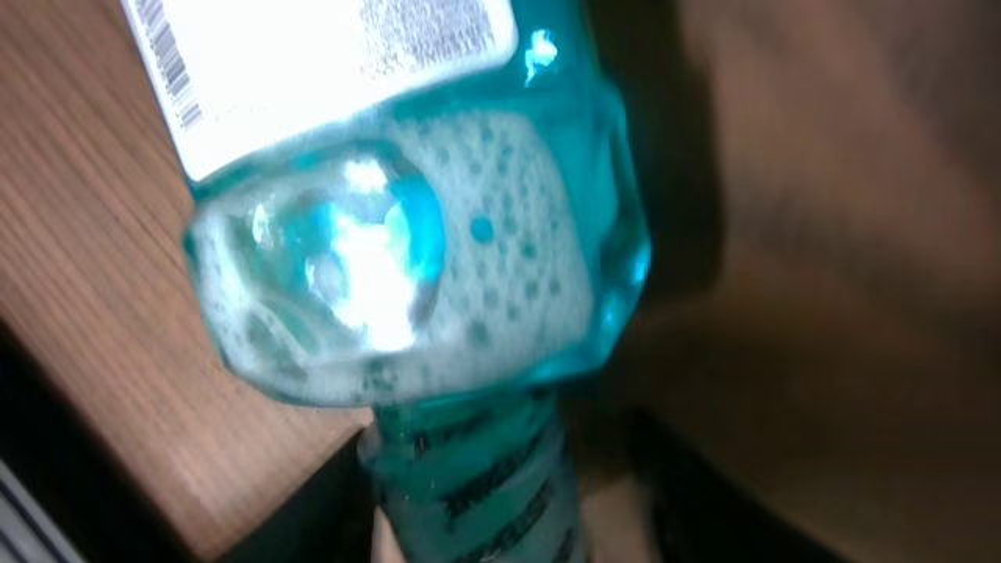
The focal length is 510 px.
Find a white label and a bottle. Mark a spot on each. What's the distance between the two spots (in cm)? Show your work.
White label: at (269, 68), depth: about 6.3 cm
Bottle: at (418, 241), depth: about 5.8 cm
Offset across the image: about 2.9 cm
Depth offset = 6.3 - 5.8 = 0.5 cm
Straight-line distance = sqrt(offset across the image^2 + depth offset^2) = sqrt(2.9^2 + 0.5^2) = 2.9 cm
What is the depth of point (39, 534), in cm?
14.7
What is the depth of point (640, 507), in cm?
10.1
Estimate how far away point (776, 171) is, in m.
0.08
